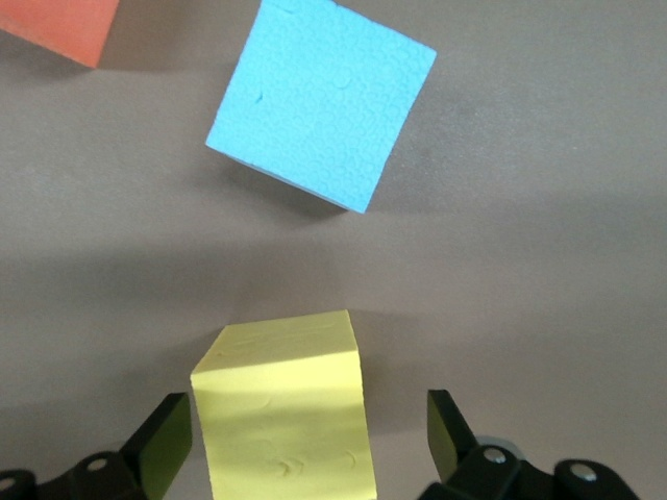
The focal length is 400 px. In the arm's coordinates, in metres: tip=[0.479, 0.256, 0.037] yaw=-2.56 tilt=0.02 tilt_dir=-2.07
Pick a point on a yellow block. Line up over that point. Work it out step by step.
Yellow block: at (283, 418)
Where the gripper would land: (309, 398)
Offset right in the image ≈ -0.008 m
Offset up in the image ≈ 0.003 m
Image right, in the arm's axes = (cos(yaw), sin(yaw)) = (cos(-2.56), sin(-2.56)) = (-0.836, -0.549)
Image up, in the arm's axes = (-sin(yaw), cos(yaw)) = (0.549, -0.836)
Move = offset right × image right + offset up × image up = -0.008 × (-0.836, -0.549) + 0.003 × (0.549, -0.836) = (0.008, 0.002) m
New position = tip + move = (0.479, 0.256) + (0.008, 0.002) = (0.487, 0.258) m
Distance to move = √(0.008² + 0.002²) = 0.008 m
Lined up to begin with (within 0.02 m)? 0.008 < 0.02, so yes
